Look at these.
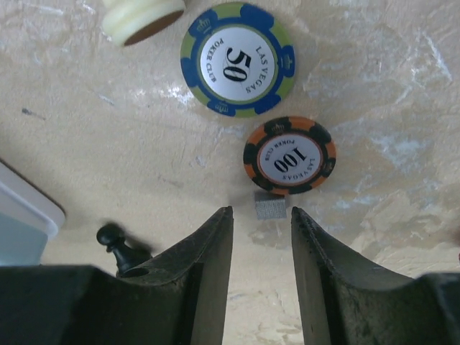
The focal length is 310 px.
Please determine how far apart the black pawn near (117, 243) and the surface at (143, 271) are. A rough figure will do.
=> It's about 4 in.
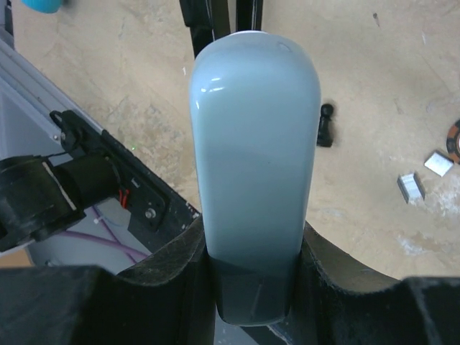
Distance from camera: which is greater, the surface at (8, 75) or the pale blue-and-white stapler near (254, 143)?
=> The surface at (8, 75) is further.
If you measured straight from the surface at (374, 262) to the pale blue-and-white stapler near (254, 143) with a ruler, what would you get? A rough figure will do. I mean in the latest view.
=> Around 10 in.
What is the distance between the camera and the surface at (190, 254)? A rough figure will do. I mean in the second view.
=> I'd estimate 4 in.
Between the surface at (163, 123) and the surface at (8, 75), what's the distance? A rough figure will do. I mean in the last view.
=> Around 12 in.
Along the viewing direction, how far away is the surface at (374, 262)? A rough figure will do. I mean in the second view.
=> It's roughly 11 in from the lens.
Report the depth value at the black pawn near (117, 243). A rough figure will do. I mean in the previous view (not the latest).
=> Depth: 7 in.
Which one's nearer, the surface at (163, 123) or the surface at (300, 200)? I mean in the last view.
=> It's the surface at (300, 200).
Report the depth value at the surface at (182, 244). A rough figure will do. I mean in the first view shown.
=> Depth: 4 in.
